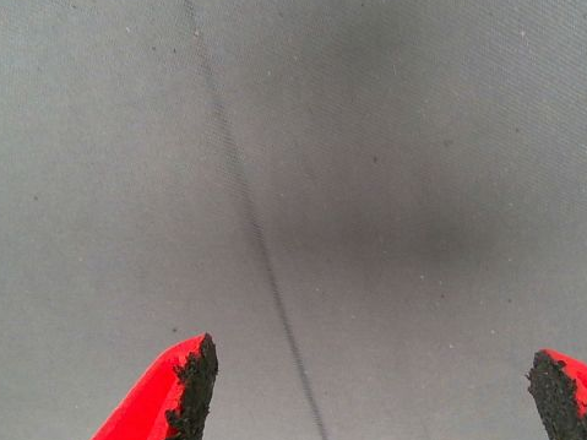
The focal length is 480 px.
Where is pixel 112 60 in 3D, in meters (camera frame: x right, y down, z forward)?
(-0.055, -0.048, 0.151)

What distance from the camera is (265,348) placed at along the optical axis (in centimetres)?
19.5

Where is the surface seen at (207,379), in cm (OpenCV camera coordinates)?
(-1.6, 3.0, 8.9)

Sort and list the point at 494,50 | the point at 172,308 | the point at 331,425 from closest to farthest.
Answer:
the point at 494,50 → the point at 172,308 → the point at 331,425

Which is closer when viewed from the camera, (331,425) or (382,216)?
(382,216)

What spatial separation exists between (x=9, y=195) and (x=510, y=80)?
17.1 centimetres

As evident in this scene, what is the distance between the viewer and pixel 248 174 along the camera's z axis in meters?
0.164

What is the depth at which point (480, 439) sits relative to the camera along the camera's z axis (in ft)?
0.705

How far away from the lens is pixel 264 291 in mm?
183

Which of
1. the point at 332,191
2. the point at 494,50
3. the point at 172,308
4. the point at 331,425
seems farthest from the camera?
the point at 331,425

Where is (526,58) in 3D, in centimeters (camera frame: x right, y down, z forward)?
(7.2, -5.0, 14.4)

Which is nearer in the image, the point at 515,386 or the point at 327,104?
the point at 327,104

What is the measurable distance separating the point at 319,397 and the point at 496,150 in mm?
127

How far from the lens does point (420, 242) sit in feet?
0.565

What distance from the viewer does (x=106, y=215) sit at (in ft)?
0.564

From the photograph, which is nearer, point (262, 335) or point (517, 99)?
point (517, 99)

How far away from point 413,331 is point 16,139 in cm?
15.8

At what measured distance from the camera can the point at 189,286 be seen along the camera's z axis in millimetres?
183

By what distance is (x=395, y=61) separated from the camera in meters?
0.148

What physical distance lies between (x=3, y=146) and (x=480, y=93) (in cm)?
15.6

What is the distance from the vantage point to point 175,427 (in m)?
0.073

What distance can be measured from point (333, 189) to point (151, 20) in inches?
2.99

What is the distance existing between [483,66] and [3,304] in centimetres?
19.4
